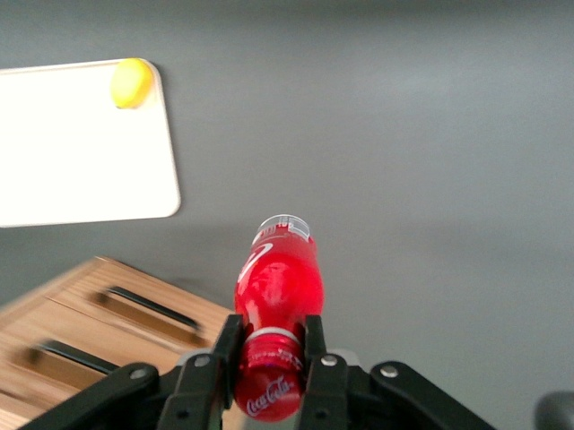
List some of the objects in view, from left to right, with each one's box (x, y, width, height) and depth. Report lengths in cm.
- white tray: [0, 59, 180, 168]; 59.8 cm
- wooden drawer box: [0, 258, 231, 172]; 52.9 cm
- yellow lemon: [110, 58, 43, 50]; 52.2 cm

